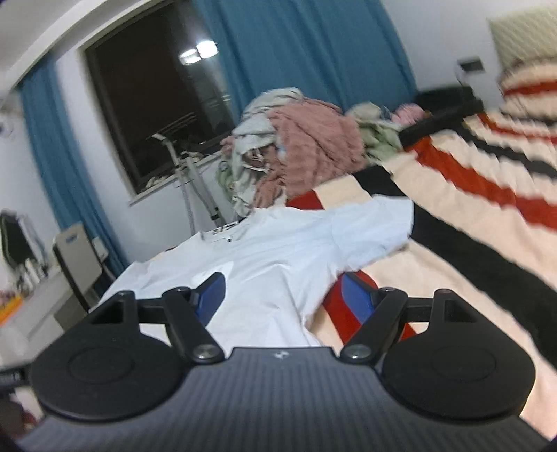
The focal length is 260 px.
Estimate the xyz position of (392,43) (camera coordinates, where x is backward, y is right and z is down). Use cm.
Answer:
(-156.1, 85.9, -134.6)

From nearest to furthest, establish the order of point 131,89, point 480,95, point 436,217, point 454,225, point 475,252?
point 475,252 → point 454,225 → point 436,217 → point 480,95 → point 131,89

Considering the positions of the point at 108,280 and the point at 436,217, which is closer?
the point at 436,217

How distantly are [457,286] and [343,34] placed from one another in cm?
190.5

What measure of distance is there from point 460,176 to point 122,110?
2.108 metres

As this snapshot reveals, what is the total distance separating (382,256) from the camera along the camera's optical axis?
1.325ft

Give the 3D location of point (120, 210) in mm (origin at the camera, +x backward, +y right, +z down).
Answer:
(-1725, -1256, -38)

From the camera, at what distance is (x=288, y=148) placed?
117.6cm

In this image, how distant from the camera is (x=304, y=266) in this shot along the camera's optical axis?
439mm

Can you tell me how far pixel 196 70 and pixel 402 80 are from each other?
1592mm

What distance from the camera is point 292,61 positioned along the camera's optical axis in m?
1.560

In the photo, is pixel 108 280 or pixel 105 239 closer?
pixel 108 280

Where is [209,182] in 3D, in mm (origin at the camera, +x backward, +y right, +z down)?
(-1667, -487, -218)

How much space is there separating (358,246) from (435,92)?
160.4cm

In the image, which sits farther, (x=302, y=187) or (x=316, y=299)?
(x=302, y=187)

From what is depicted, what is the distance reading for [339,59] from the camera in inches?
62.05

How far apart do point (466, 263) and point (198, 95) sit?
6.300 feet

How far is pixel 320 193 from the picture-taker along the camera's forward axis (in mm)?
700

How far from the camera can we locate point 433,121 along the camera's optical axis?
1.083 metres

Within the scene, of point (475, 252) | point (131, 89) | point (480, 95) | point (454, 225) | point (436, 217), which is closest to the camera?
point (475, 252)

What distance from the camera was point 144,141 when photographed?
1.716m

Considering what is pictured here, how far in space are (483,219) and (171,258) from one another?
71.5 cm

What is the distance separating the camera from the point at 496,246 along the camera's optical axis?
0.926 feet
